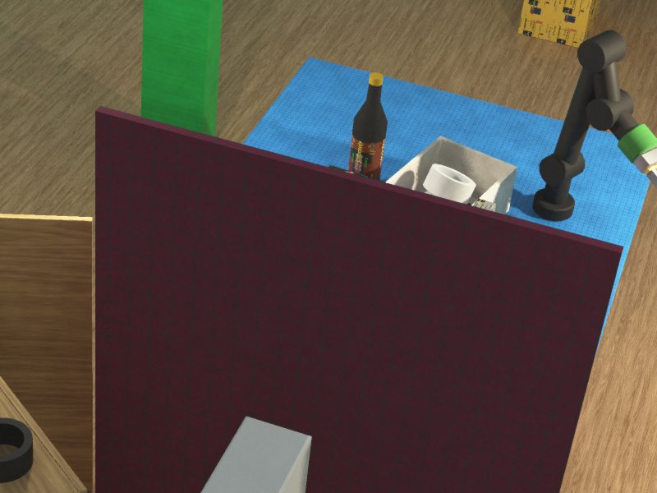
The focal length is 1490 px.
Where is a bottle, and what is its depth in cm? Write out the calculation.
Position in the image: (369, 132)
Endpoints: (353, 123), (386, 127)
Size in the image = sqrt((386 - 353)^2 + (127 - 123)^2) = 33 px
Real size: about 7.3 cm
Depth = focal length * real size / size in the image = 1490 * 7.3 / 33 = 329.6 cm
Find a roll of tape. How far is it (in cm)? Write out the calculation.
Position in the image: (448, 184)
Endpoints: (428, 174), (470, 194)
Size in the image = sqrt((470 - 428)^2 + (194 - 174)^2) = 47 px
Real size: about 10.2 cm
Depth = focal length * real size / size in the image = 1490 * 10.2 / 47 = 323.4 cm
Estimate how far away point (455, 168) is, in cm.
343.5
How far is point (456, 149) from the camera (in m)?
3.407
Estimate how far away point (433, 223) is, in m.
2.552
